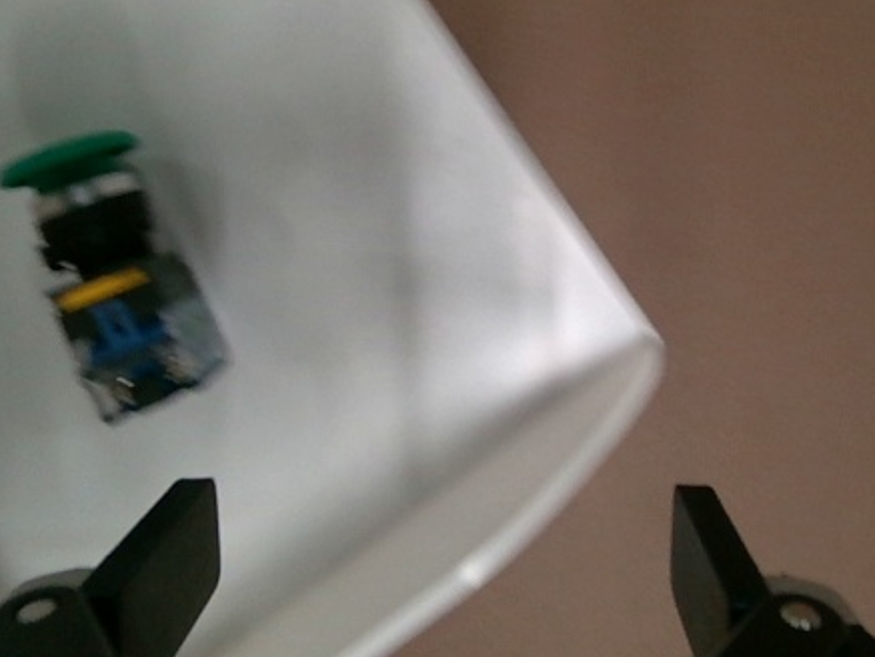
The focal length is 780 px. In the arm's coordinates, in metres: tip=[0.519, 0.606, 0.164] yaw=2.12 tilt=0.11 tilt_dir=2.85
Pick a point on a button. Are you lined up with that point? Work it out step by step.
Button: at (107, 267)
Going straight down, the gripper lands at: (445, 386)
Offset right in the image ≈ -0.095 m
Offset up in the image ≈ 0.045 m
Image right, in the arm's axes = (cos(yaw), sin(yaw)) = (cos(2.12), sin(2.12)) = (-0.522, 0.853)
Image up, in the arm's axes = (-sin(yaw), cos(yaw)) = (-0.853, -0.522)
Move = offset right · image right + offset up · image up = -0.095 · (-0.522, 0.853) + 0.045 · (-0.853, -0.522) = (0.011, -0.105) m
New position = tip + move = (0.519, 0.606) + (0.011, -0.105) = (0.530, 0.501) m
Distance to move = √(0.011² + (-0.105)²) = 0.106 m
Lined up (within 0.02 m)? 0.106 ≥ 0.02, so no
